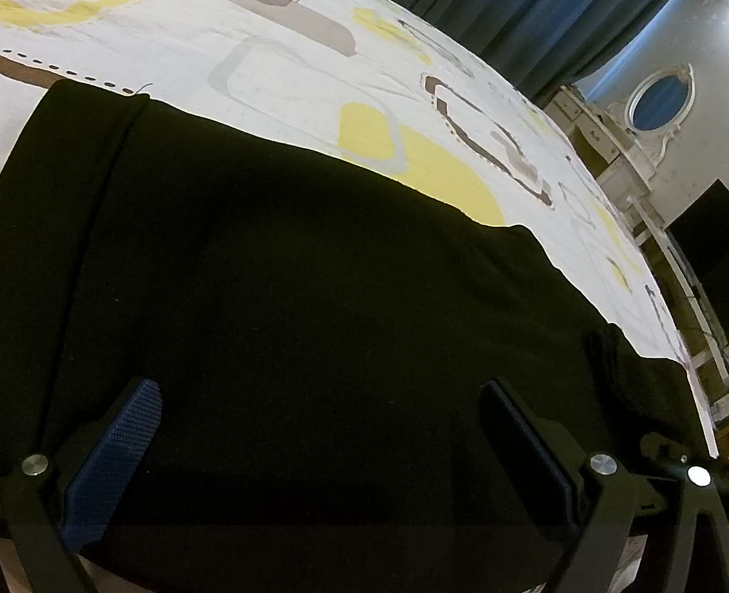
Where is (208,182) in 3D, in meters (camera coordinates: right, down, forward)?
(-0.056, -0.041, 0.130)

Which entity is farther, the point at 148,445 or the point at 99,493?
the point at 148,445

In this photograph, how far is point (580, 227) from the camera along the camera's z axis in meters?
0.609

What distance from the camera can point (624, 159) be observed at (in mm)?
2105

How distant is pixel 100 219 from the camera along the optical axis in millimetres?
101

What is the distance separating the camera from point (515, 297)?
0.235 m

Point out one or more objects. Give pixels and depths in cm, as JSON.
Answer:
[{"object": "black pants", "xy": [286, 291], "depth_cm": 13.6}]

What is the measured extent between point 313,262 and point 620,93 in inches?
146.00

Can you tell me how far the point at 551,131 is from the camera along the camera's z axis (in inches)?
53.57

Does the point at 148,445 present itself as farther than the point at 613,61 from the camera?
No

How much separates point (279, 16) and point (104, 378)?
45.6 cm

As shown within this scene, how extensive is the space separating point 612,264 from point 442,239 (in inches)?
23.92

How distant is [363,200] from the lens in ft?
0.588

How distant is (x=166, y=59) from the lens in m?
0.205

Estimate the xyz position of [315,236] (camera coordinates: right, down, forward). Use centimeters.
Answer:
(-1.9, -2.4, 15.6)

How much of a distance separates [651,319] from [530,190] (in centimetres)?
42.9

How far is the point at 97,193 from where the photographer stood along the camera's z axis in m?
0.102

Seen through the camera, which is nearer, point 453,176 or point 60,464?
point 60,464
